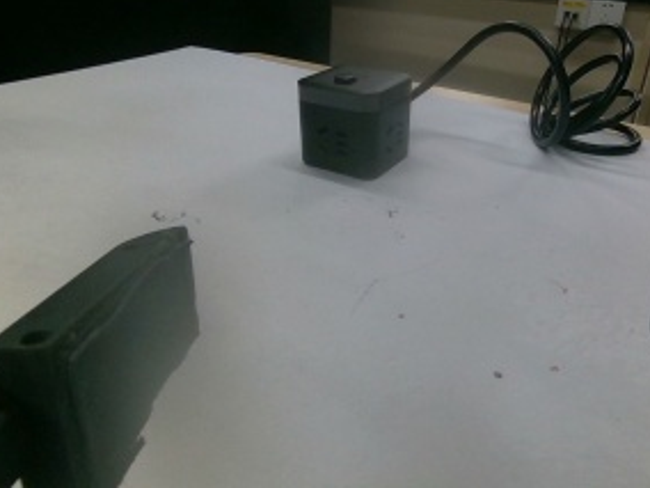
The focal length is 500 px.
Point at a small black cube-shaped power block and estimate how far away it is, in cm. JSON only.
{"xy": [353, 99], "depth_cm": 29.8}
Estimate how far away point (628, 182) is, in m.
0.33
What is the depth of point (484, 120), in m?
0.42
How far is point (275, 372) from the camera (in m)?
0.18
